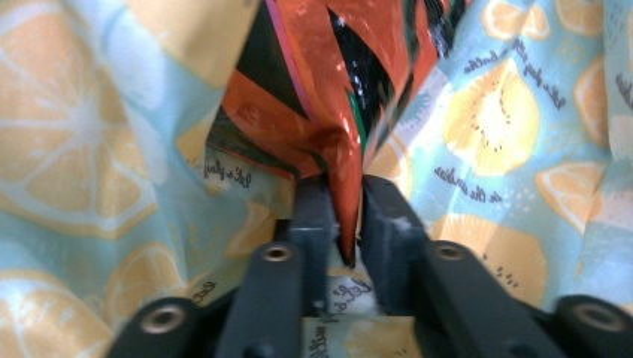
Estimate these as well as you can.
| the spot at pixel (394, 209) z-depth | 3.1 in |
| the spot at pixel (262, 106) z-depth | 3.3 in |
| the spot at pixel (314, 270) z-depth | 3.0 in |
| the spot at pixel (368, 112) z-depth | 3.2 in |
